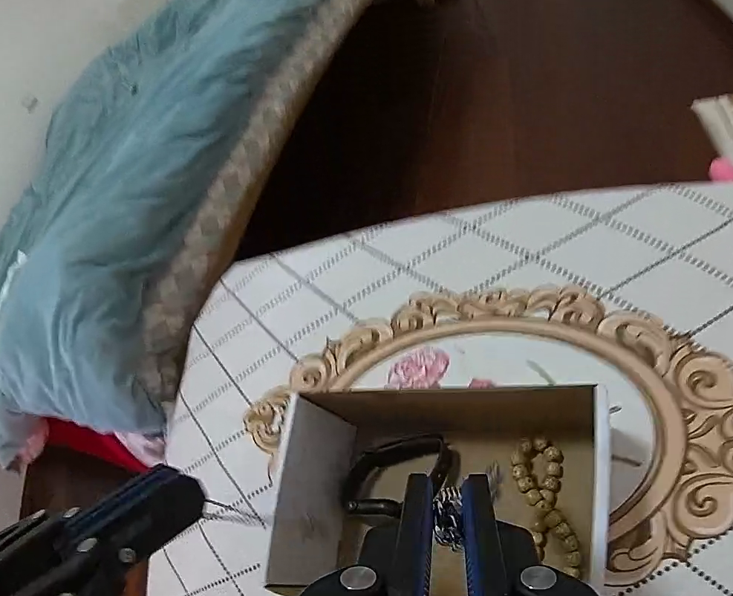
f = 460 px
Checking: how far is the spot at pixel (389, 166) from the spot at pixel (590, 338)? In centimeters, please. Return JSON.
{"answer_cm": 104.4}
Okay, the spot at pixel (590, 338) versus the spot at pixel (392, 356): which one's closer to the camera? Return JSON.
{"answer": "spot at pixel (590, 338)"}
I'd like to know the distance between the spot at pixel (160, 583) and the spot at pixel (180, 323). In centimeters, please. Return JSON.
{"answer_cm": 35.1}
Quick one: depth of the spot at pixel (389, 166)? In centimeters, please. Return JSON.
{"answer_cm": 123.4}
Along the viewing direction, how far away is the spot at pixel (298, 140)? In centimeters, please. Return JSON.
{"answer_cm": 159.6}
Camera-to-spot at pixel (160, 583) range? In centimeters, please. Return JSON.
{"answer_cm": 34.6}
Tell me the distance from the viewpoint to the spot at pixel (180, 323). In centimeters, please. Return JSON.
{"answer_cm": 60.7}
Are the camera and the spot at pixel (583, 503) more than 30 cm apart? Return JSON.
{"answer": false}
